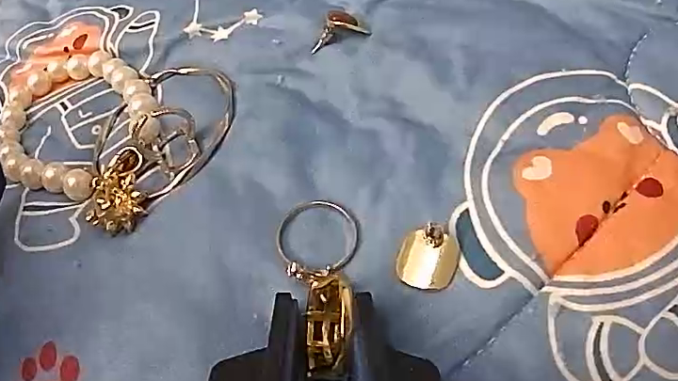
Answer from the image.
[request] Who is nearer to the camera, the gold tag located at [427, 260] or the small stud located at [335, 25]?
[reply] the gold tag
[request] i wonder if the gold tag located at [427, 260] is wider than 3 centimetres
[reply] no
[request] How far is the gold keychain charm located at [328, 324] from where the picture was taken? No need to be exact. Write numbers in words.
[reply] twelve centimetres
